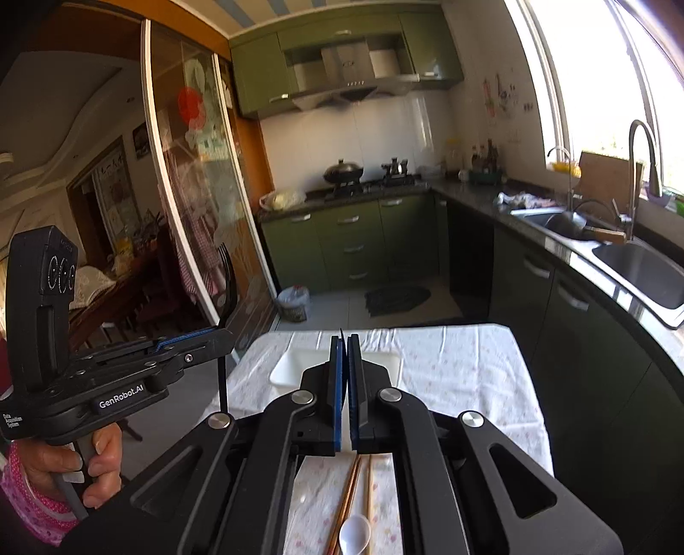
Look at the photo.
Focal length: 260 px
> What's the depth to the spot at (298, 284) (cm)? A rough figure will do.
The z-distance from the camera to the spot at (298, 284) is 211 centimeters.
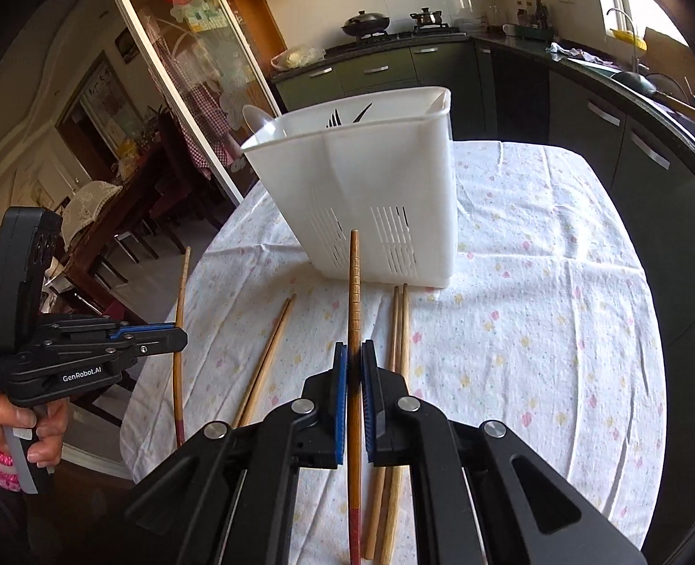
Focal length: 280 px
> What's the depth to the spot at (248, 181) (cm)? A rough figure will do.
The z-distance from the camera to the spot at (248, 181) is 125 centimeters.
